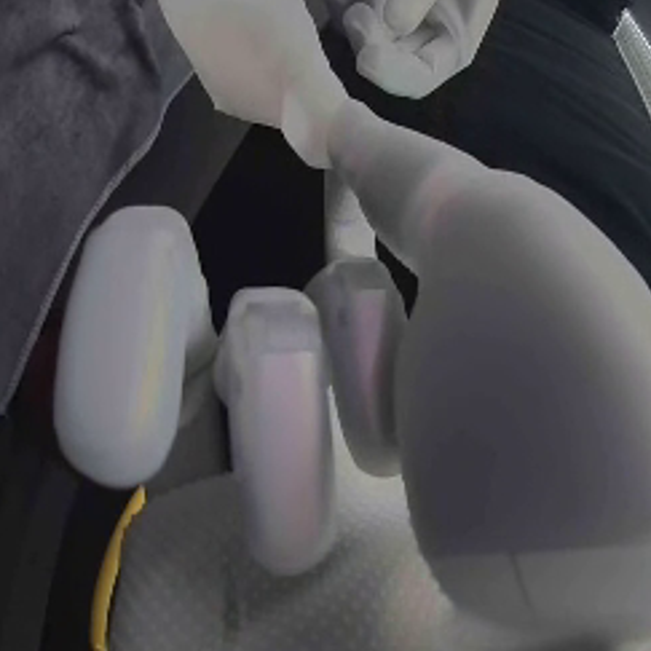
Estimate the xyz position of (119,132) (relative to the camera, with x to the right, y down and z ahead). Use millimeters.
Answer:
(-160, -106, 235)

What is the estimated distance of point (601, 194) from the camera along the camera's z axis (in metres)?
0.923

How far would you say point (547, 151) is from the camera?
0.971 metres

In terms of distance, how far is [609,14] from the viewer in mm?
1479

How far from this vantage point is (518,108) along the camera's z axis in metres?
1.045

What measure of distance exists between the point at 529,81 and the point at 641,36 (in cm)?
121.1

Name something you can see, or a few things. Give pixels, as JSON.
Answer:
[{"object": "mask", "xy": [242, 52]}]

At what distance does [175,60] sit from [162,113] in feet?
0.124

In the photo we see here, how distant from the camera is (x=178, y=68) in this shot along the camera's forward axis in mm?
268

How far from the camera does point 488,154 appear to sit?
3.084 feet

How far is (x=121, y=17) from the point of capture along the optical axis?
0.617 ft

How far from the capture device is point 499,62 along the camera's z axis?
45.26 inches

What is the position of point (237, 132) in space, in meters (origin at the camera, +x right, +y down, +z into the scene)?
(-0.122, -0.195, 0.439)
